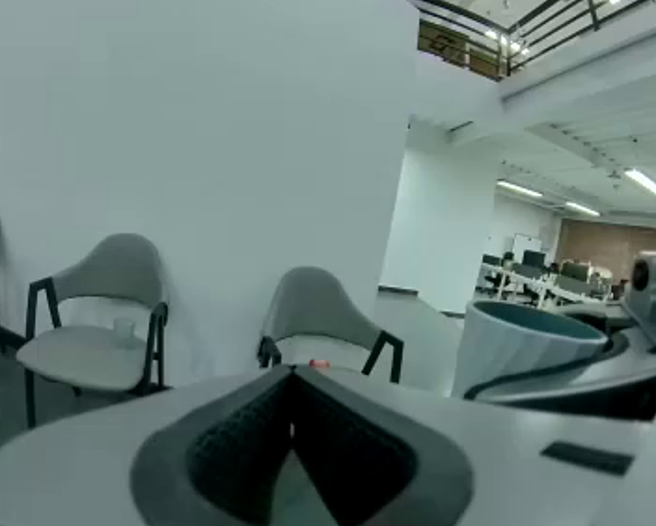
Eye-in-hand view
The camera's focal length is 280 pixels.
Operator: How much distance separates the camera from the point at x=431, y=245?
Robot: 4.219 metres.
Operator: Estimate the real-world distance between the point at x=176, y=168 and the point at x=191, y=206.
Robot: 0.160 metres.
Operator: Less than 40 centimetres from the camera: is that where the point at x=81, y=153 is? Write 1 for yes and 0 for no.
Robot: 0
